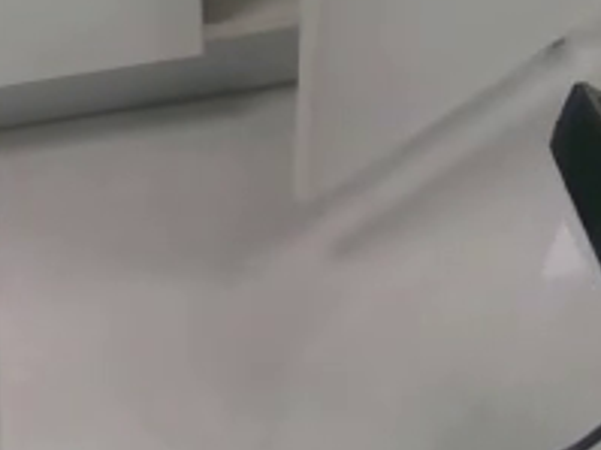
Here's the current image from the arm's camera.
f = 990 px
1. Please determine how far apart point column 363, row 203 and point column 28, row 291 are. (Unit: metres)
My estimate is 0.299 meters.
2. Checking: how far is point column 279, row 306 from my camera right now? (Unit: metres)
It's about 0.824 meters away.
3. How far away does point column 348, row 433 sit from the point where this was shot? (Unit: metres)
I'd say 0.766 meters.
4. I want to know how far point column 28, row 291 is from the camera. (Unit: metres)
Roughly 0.815 meters.
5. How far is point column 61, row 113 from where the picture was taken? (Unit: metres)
Roughly 0.918 meters from the viewpoint.
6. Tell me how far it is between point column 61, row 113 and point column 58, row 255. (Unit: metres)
I'd say 0.155 meters.
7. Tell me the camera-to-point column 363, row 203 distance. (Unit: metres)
0.888 meters or so.
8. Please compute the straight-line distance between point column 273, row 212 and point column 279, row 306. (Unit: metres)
roughly 0.094 meters
